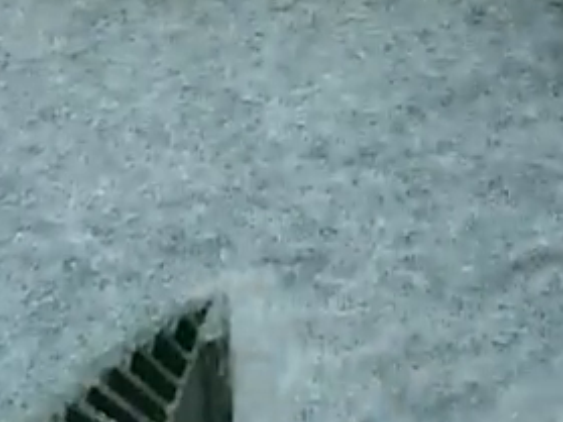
the desk at (x=29, y=1) depth (millimetres):
268
the spot at pixel (x=364, y=370) depth (millimetres):
208
the desk at (x=29, y=1) ↔ the spot at pixel (x=243, y=362) distance (millimetres):
131
Euclidean the spot at pixel (x=489, y=162)–the spot at pixel (x=364, y=370) (millimetres):
65
the spot at pixel (x=455, y=247) z distance from camera (millimetres):
223
the spot at pixel (x=89, y=118) depth value (millimetres):
246
